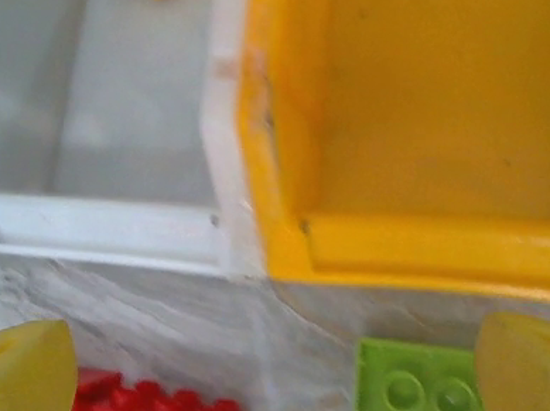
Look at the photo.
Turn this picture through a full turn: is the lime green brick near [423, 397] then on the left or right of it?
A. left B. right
B
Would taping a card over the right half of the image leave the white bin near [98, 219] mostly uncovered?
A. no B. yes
B
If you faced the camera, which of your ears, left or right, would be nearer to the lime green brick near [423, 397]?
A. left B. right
A
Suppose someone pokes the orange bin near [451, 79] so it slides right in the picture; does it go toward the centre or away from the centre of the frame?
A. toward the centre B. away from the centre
B
